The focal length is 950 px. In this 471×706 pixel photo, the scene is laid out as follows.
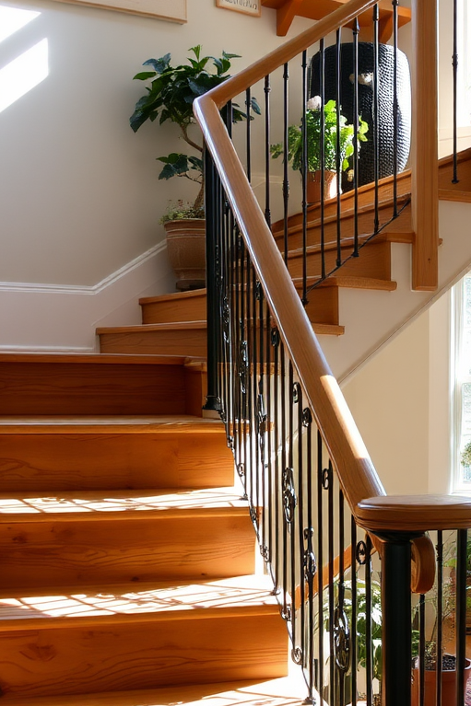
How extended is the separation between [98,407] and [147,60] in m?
2.35

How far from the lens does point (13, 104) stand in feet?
15.9

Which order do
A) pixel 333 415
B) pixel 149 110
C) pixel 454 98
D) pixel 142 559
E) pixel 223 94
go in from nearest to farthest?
pixel 333 415 → pixel 142 559 → pixel 223 94 → pixel 454 98 → pixel 149 110

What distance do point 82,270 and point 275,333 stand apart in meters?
2.67

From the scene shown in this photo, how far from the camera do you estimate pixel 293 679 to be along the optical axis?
2.30 meters

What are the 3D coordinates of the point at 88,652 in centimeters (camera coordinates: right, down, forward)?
(-35, 72, 222)

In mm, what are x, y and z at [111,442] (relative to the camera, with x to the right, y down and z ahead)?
(-387, 282, 2968)

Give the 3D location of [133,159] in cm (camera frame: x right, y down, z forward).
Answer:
(-53, -100, 513)

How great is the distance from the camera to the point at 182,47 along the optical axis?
5.30 metres

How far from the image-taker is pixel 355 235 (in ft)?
11.5

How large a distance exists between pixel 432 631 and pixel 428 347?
72.3 inches

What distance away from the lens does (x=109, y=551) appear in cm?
259

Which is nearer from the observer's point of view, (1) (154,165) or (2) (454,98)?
(2) (454,98)

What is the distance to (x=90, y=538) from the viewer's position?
2591 mm

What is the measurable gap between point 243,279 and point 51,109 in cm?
218

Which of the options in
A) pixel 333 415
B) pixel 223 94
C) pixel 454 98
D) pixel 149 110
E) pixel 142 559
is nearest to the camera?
pixel 333 415

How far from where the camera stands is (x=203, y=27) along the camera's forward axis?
211 inches

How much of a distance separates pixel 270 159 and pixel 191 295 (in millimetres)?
1648

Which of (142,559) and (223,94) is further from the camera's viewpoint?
(223,94)

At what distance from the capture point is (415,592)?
1638 mm

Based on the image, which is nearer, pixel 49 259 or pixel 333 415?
pixel 333 415

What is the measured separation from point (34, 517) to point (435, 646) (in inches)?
69.3

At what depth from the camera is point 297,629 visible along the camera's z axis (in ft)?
7.98
